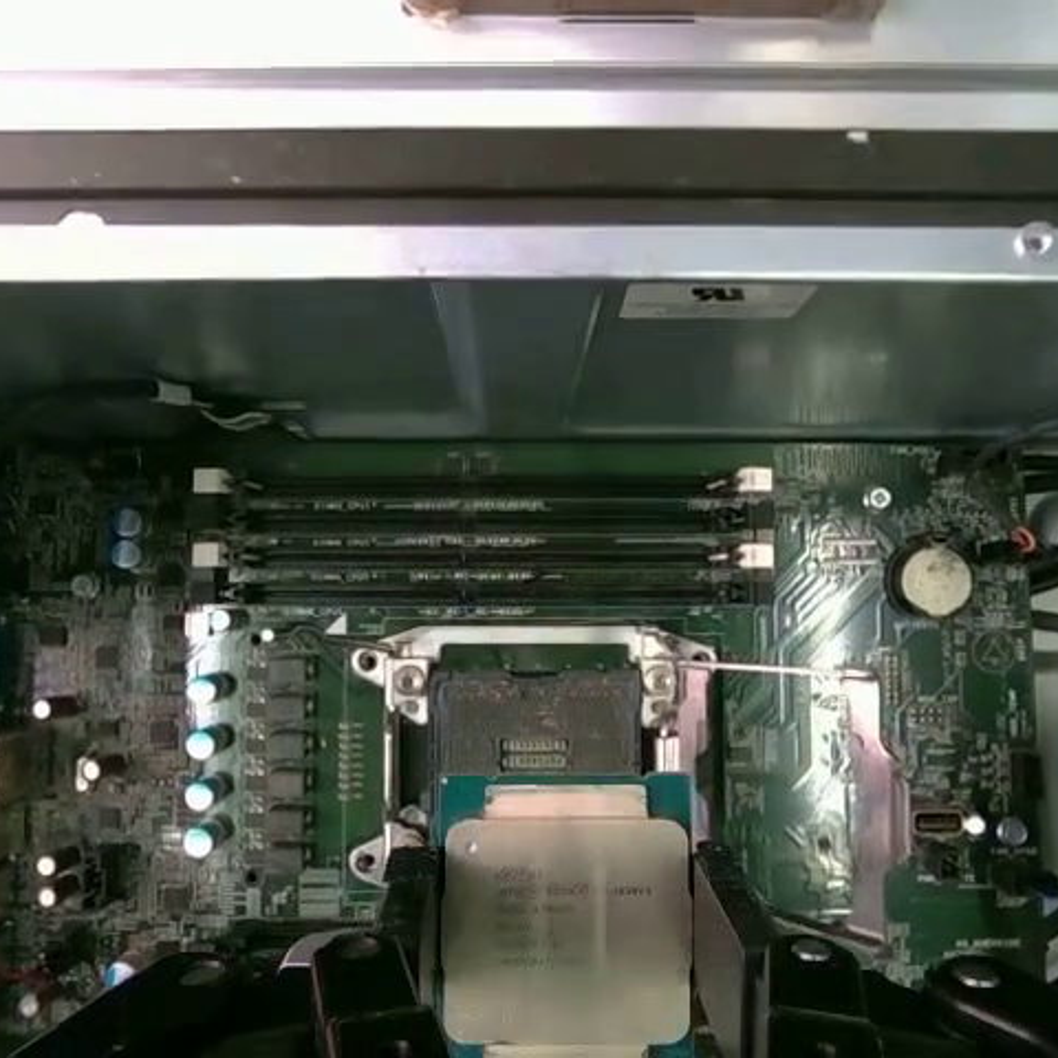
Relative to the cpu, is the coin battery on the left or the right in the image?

Right

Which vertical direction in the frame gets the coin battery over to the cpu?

Down

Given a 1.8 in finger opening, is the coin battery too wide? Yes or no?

No

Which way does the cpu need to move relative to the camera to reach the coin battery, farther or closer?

Farther

